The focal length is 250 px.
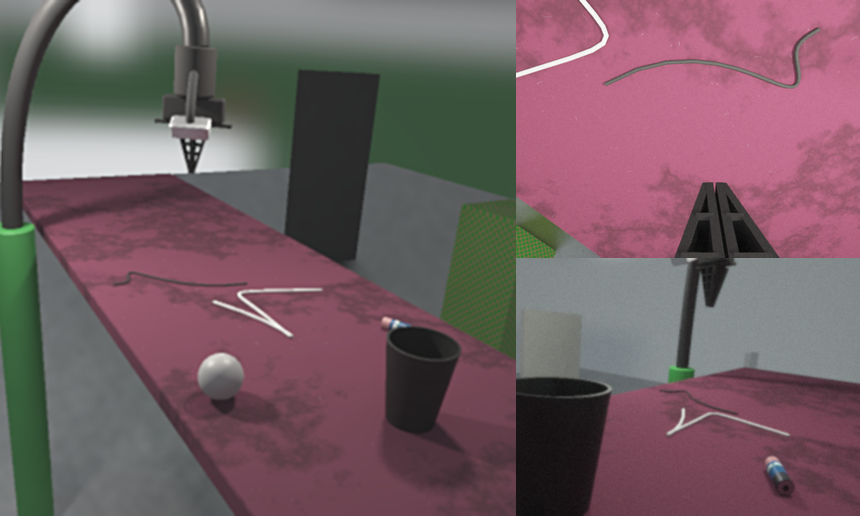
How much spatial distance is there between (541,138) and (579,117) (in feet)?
0.216

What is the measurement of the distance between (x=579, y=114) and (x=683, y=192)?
0.185m

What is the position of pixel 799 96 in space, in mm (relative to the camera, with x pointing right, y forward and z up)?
(135, 300, 40)

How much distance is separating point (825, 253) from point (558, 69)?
517 millimetres

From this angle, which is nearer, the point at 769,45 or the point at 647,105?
the point at 769,45

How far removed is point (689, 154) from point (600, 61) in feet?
0.527

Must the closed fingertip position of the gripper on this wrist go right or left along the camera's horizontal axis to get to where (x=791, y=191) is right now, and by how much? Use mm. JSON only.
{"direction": "right", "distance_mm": 146}

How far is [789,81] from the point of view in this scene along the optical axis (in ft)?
0.957

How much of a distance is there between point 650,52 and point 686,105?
7.5 cm

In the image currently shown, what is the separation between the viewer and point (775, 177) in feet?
1.187

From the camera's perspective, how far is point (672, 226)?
0.412 metres

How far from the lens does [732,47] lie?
0.894 feet

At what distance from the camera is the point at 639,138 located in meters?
0.329

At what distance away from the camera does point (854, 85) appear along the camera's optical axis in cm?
29.4

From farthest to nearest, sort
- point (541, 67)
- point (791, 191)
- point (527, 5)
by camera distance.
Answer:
point (791, 191)
point (541, 67)
point (527, 5)

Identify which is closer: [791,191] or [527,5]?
[527,5]

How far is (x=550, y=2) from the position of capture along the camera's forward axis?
0.823ft

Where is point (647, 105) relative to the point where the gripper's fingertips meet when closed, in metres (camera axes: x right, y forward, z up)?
(-0.061, 0.206, 0.056)

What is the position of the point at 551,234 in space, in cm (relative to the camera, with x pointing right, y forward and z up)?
(-88.6, 161.7, -68.3)

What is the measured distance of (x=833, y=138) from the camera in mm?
330

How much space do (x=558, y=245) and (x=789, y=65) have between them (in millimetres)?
1905

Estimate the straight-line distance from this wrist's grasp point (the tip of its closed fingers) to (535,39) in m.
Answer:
0.272

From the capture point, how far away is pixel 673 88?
295 mm

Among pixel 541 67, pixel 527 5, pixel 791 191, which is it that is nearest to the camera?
pixel 527 5

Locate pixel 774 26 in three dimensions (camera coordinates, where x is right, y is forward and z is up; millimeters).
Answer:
(91, 262, 108)

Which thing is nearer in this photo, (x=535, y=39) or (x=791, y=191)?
(x=535, y=39)
